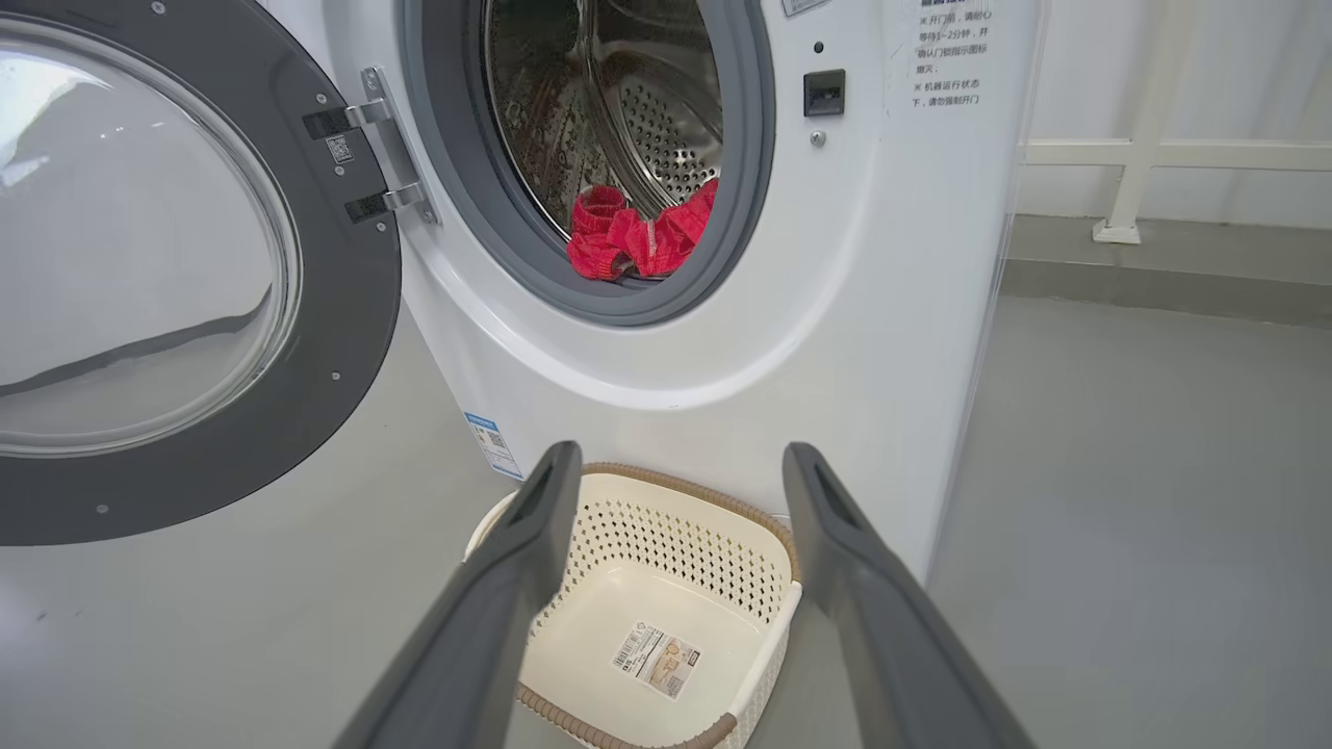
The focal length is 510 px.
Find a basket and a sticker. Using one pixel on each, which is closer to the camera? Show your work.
Basket: at (682, 573), depth: about 57.2 cm
Sticker: at (654, 659), depth: about 50.4 cm
Depths: 50.4 < 57.2
Closer to the camera: sticker
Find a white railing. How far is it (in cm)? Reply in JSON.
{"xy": [1140, 152], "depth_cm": 82.6}
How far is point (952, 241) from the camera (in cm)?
26.8
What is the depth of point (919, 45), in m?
0.23
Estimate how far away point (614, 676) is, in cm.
49.7
